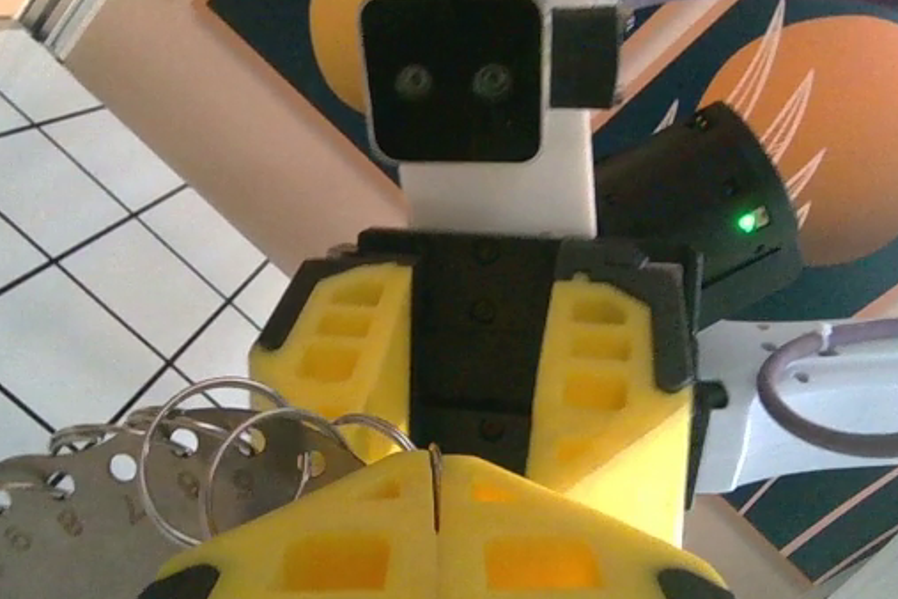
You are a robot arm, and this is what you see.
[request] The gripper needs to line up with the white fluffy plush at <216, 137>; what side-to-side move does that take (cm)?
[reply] I don't see the white fluffy plush anywhere in the frame.
